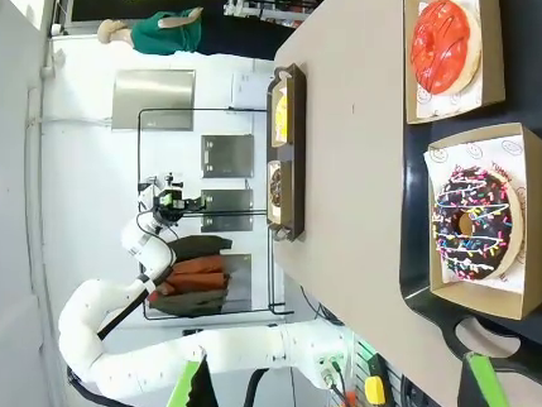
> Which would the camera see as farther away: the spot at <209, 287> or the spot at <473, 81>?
the spot at <209, 287>
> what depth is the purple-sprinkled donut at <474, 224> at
35.1 centimetres
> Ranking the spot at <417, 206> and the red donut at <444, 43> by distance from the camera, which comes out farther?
the spot at <417, 206>
